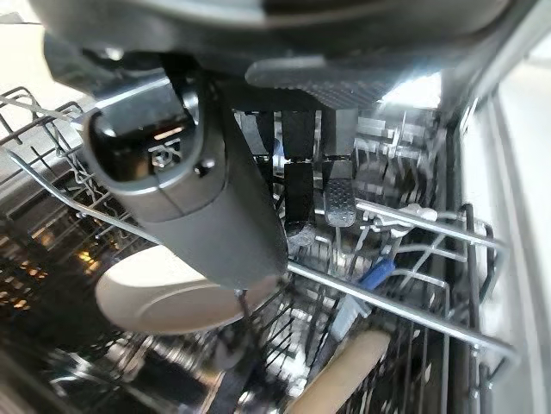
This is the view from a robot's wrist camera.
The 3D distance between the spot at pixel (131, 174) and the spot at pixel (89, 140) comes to 0.010 metres.
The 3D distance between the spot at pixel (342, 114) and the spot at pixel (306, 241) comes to 0.067 metres.
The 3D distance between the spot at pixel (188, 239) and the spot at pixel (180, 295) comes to 0.258 metres.
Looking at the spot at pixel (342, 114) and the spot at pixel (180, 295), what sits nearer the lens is the spot at pixel (342, 114).
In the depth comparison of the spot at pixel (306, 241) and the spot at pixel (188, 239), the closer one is the spot at pixel (188, 239).
